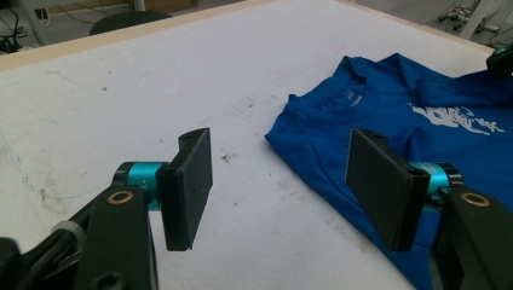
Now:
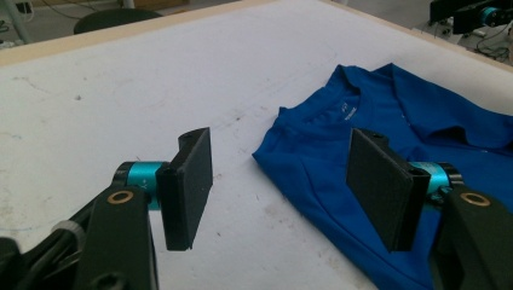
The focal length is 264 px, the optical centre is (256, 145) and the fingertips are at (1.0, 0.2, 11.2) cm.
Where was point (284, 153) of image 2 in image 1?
[294, 134]
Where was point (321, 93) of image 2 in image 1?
[328, 83]
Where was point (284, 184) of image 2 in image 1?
[295, 161]
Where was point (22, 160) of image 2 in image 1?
[60, 141]
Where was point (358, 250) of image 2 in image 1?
[363, 218]
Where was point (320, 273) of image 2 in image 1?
[328, 238]
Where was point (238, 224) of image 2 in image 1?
[253, 195]
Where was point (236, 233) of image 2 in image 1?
[251, 204]
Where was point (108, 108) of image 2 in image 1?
[132, 97]
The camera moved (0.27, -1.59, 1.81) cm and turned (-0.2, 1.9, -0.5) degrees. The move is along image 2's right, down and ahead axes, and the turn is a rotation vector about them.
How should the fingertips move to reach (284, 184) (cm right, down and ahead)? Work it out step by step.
Same point in image 1: (295, 161)
Lens distortion: small
Without the rotation = (295, 161) rotated by (0.2, -1.9, 0.5) degrees = (286, 160)
Parallax in y = 160 − 184 = -24 px
Pixels from centre = 160 − 145 = 15 px
Depth = (focal length × move down − pixels from centre × move ahead) ÷ parallax = (264 × (-1.59) − 15 × 1.81) ÷ (-24) = (-419.76 − 27.15) ÷ (-24) = -446.91 ÷ (-24) = 18.6 cm
Right of the camera = (x − centre x) × depth ÷ focal length = (284 − 256) × 18.6 ÷ 264 = 2.0 cm
Down from the camera = (y − centre y) × depth ÷ focal length = (184 − 145) × 18.6 ÷ 264 = 2.7 cm
Offset = (right, down, depth) − fingertips = (2.0, 2.7, 18.6) − (1.0, 0.2, 11.2) = (1.0, 2.5, 7.4) cm
Between the fingers? no
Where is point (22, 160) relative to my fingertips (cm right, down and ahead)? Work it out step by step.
Same point in image 1: (60, 141)
Lens distortion: small
Without the rotation = (60, 141) rotated by (0.2, -1.9, 0.5) degrees = (46, 138)
Parallax in x = 46 − 22 = 24 px
Pixels from centre = 46 − 256 = -210 px
Depth = (focal length × move right − pixels from centre × move ahead) ÷ parallax = (264 × 0.27 − (-210) × 1.81) ÷ 24 = (71.28 − (-380.1)) ÷ 24 = 451.38 ÷ 24 = 18.8 cm
Right of the camera ≈ -16.9 cm
Down from the camera ≈ 1.1 cm
Offset = (right, down, depth) − fingertips = (-16.9, 1.1, 18.8) − (1.0, 0.2, 11.2) = (-17.9, 0.9, 7.6) cm
Between the fingers? no
